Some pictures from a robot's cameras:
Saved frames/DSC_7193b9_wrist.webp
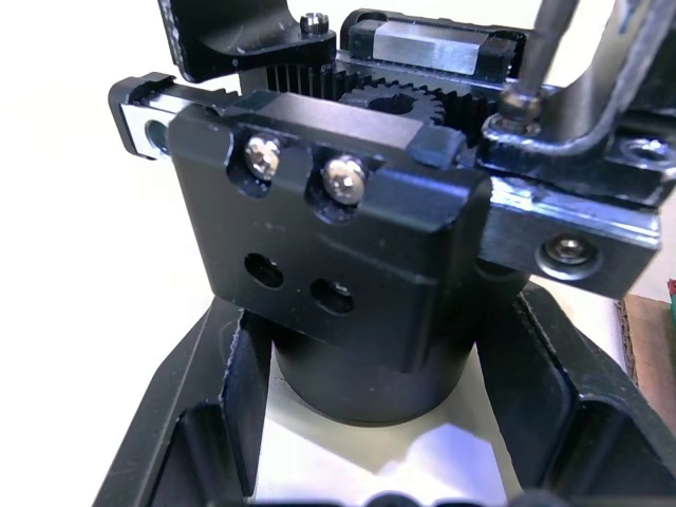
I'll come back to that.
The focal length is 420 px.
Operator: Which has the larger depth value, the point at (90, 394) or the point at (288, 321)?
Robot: The point at (90, 394).
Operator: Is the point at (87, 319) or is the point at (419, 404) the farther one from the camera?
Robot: The point at (87, 319).
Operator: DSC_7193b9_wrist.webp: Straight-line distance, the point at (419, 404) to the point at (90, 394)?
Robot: About 2.9 inches.
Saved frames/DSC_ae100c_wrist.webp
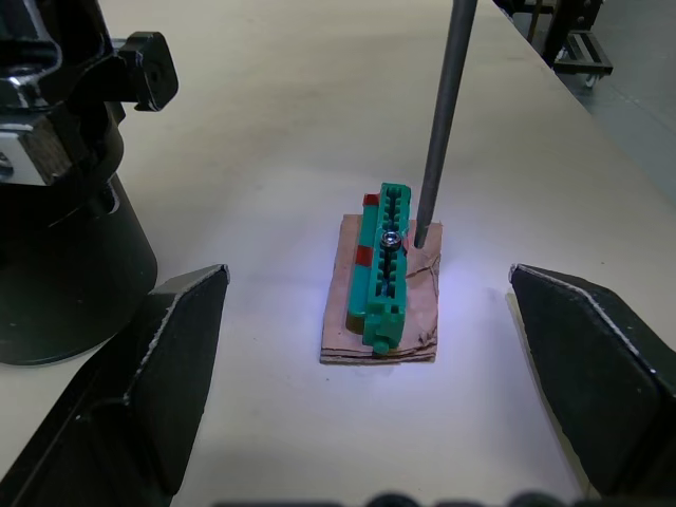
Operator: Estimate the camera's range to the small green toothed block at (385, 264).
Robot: About 4.0 inches.
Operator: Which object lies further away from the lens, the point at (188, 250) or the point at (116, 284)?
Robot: The point at (188, 250).
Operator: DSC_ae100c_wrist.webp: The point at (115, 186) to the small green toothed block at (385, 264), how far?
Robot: About 2.5 inches.
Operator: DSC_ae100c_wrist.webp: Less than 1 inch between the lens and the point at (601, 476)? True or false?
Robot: False.
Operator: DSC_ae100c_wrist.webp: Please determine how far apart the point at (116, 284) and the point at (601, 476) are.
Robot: About 4.0 inches.
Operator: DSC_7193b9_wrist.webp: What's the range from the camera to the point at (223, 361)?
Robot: About 2.5 inches.
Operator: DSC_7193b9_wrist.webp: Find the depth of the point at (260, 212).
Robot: About 2.2 inches.
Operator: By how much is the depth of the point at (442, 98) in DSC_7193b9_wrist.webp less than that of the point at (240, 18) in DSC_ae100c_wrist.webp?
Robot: 7.5 inches.
